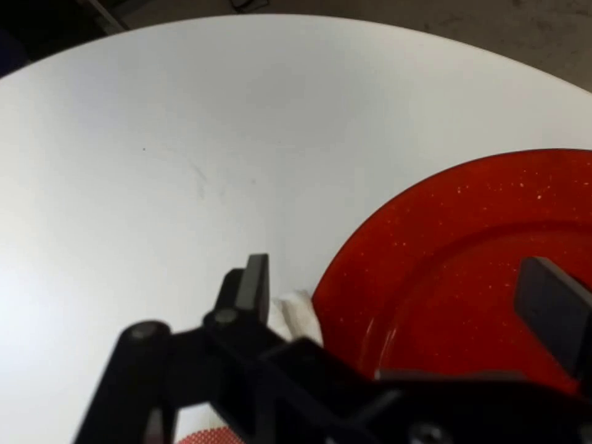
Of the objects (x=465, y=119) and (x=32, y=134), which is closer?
(x=465, y=119)

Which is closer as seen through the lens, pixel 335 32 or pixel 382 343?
pixel 382 343

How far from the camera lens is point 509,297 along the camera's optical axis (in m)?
0.23

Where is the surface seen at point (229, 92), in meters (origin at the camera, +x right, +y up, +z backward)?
(-0.049, 0.096, -0.336)

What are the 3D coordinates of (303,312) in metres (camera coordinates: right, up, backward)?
(0.004, -0.048, -0.240)

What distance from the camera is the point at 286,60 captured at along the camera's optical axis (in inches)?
13.08

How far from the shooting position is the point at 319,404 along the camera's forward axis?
0.08 meters

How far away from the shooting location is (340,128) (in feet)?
1.00

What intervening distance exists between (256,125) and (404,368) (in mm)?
189

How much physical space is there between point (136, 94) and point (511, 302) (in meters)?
0.30

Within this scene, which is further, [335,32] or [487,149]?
[335,32]

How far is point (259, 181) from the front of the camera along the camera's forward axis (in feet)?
1.01

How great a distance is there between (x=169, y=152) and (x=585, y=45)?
1128mm

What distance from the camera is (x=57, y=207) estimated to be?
0.35 m

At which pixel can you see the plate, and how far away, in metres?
(453, 278), 0.245 metres

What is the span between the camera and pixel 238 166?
31.6 cm

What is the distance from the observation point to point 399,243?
24.9 cm

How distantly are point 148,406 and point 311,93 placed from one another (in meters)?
0.27
